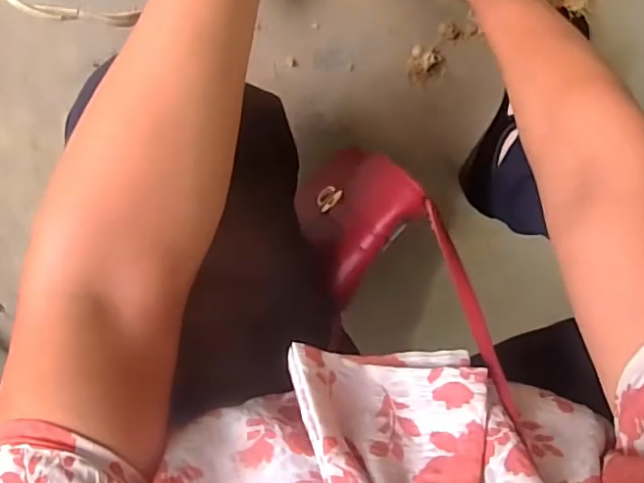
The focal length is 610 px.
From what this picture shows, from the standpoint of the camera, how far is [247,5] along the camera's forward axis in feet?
0.966

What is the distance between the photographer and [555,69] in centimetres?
33.4

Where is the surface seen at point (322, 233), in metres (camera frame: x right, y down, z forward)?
(0.001, -0.006, 0.453)

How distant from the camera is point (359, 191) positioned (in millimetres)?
460

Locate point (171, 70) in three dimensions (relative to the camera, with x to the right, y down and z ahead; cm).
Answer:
(-7.2, -7.7, 27.0)

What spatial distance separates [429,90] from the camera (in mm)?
594

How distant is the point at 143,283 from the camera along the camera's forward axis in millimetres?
268

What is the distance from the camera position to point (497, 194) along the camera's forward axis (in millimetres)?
560

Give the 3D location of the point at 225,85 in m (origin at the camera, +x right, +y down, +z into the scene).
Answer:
(-0.049, -0.076, 0.293)

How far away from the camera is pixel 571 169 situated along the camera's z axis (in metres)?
0.300

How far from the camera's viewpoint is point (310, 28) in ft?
1.808

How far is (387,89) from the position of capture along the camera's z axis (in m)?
0.589
